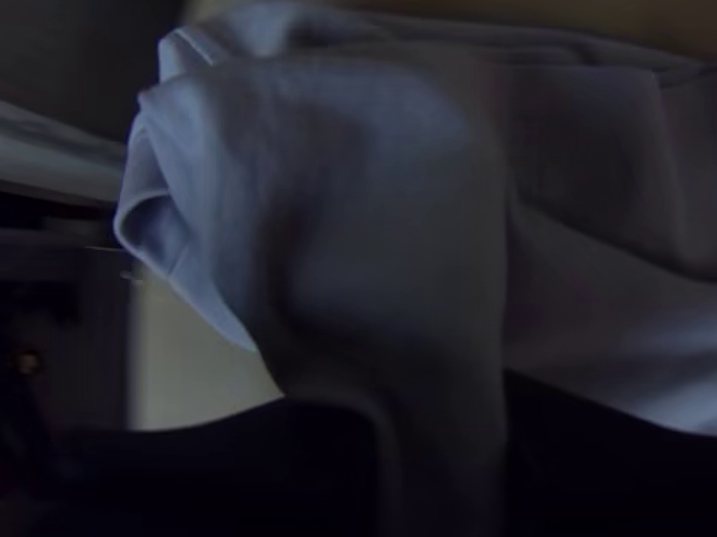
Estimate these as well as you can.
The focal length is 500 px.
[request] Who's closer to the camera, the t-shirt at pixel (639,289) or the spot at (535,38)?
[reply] The t-shirt at pixel (639,289).
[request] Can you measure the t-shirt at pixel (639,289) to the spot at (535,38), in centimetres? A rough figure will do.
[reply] 8 cm.
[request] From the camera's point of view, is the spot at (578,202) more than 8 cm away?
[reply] Yes.
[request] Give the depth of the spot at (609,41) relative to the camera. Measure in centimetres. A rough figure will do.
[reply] 13 cm.
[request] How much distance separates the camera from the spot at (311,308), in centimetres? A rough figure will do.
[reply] 10 cm.
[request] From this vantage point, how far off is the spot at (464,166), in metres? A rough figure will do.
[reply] 0.10 m.
